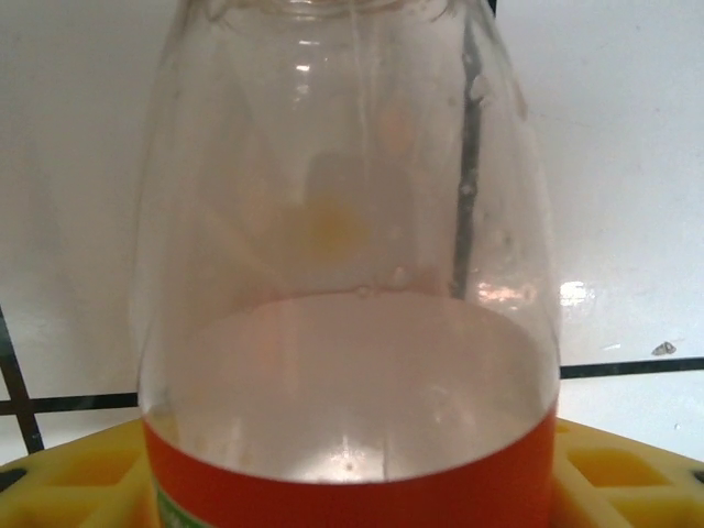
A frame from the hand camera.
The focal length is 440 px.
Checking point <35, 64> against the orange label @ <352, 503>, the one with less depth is the orange label @ <352, 503>.
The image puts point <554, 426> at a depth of 8.0 centimeters.
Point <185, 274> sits 9.0 centimeters from the camera.
